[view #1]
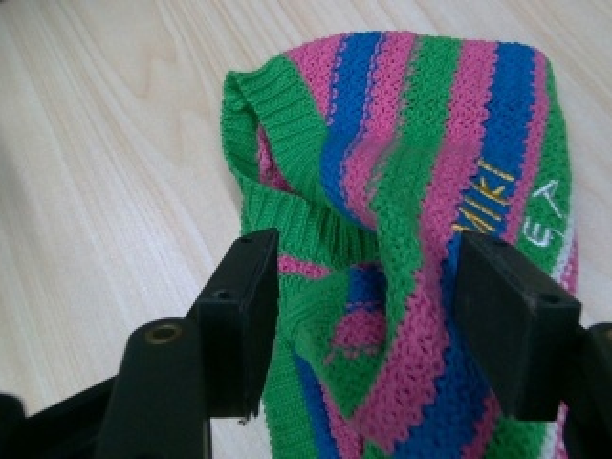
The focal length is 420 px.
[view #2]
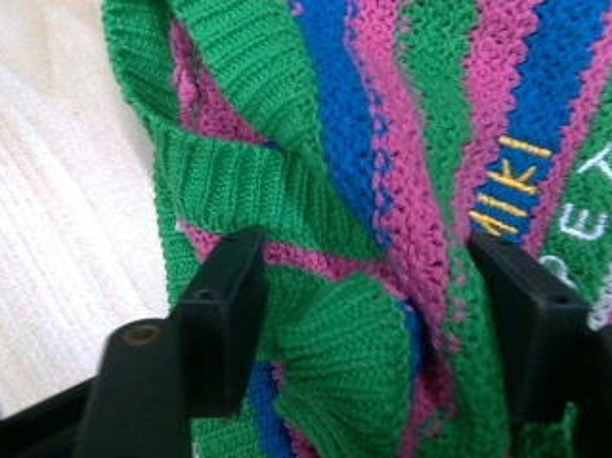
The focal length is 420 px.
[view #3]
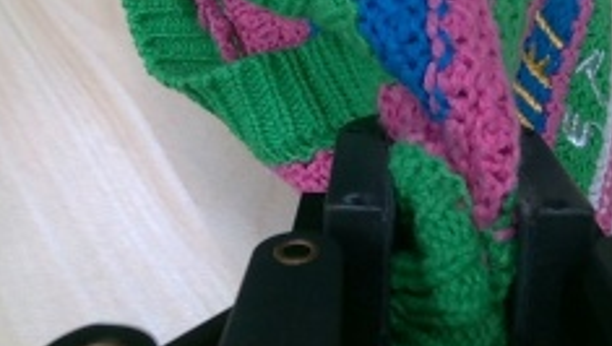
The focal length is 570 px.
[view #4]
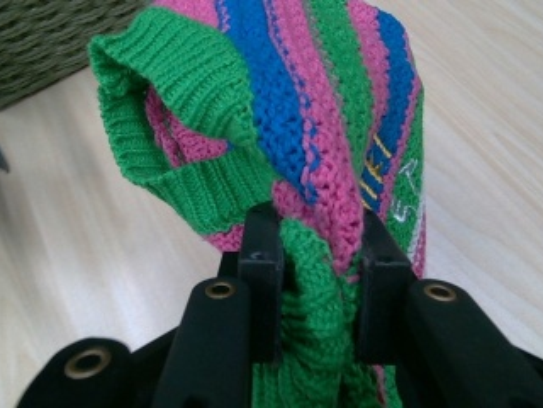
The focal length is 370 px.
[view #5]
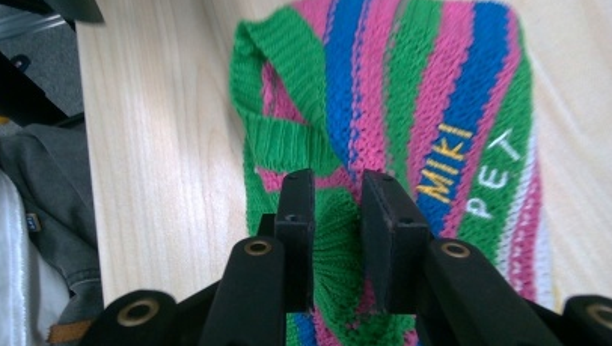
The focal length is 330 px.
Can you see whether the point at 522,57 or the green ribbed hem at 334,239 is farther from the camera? The point at 522,57.
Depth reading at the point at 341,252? 99 mm.
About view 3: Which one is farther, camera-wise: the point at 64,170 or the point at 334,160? The point at 64,170.
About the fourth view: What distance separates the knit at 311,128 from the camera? 84 mm.
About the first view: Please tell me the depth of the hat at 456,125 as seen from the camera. 140 mm.
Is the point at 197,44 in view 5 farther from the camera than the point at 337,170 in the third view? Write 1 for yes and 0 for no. 1
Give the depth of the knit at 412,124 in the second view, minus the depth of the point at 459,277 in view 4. -145 mm.
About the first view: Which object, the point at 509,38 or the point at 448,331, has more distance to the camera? The point at 509,38.
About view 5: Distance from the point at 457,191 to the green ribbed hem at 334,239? 47 mm.
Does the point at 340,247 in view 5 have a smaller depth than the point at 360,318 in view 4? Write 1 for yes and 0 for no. 0
